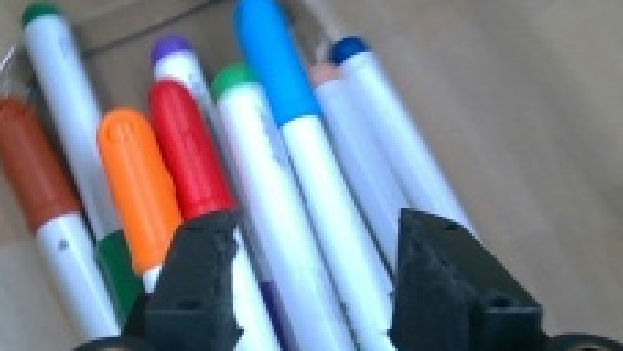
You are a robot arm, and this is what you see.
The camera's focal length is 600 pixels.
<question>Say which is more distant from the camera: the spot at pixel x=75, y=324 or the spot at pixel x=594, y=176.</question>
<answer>spot at pixel x=594, y=176</answer>
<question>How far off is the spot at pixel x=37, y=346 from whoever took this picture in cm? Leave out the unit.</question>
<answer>18</answer>
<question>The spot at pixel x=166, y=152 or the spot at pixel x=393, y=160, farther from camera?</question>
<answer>spot at pixel x=393, y=160</answer>
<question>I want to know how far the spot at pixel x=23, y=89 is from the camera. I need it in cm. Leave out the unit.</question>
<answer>21</answer>
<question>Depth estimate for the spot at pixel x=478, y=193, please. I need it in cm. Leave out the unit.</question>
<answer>22</answer>
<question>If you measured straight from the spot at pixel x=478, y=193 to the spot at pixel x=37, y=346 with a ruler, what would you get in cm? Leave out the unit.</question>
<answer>16</answer>
